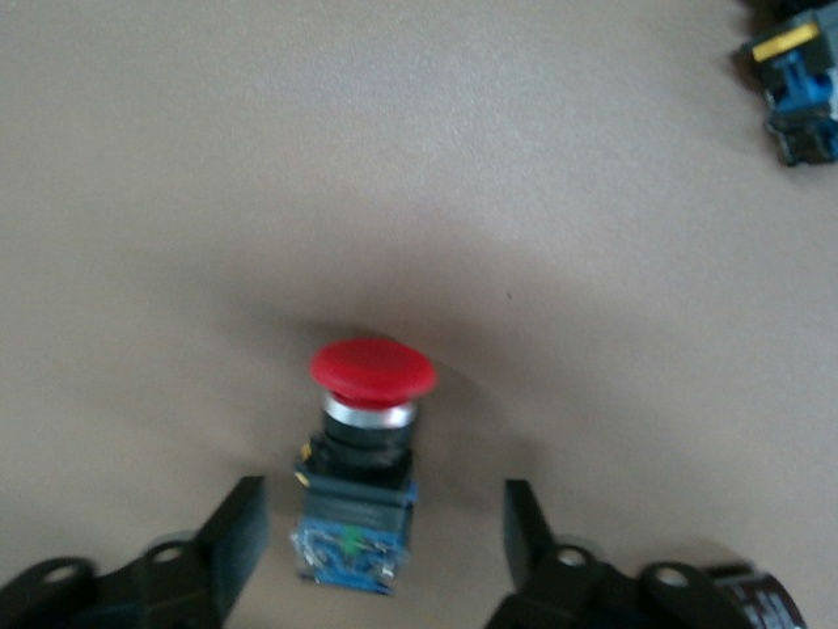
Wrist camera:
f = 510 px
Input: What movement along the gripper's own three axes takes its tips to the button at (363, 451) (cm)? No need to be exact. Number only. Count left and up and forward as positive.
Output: +1, +2, +0
